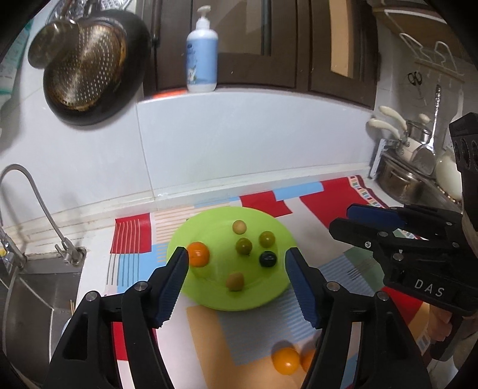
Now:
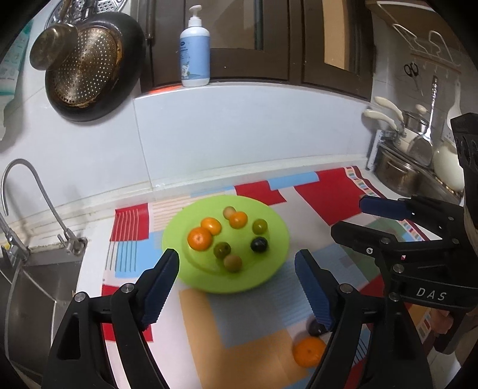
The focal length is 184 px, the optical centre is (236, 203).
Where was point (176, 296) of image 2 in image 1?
[183, 312]
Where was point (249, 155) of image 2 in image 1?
[255, 165]
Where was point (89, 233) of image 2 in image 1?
[88, 243]
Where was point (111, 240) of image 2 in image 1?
[112, 252]
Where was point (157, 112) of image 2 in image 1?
[161, 118]
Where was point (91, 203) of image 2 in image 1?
[90, 212]
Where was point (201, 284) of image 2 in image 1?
[208, 301]
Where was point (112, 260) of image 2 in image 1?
[114, 274]
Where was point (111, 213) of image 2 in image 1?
[111, 223]
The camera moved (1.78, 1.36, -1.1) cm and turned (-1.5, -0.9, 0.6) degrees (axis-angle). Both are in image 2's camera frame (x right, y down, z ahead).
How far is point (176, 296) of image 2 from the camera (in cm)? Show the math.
In image 1: (183, 312)
Lens distortion: too large to triangulate
Depth ≈ 23.5 cm
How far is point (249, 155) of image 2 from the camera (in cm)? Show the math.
In image 1: (255, 165)
Lens distortion: small
Corrected for the turn = (255, 165) rotated by (1.5, 0.9, -0.6) degrees = (258, 160)
Parallax in x = 258 - 249 = 9 px, too small to triangulate
Depth ≈ 42.1 cm
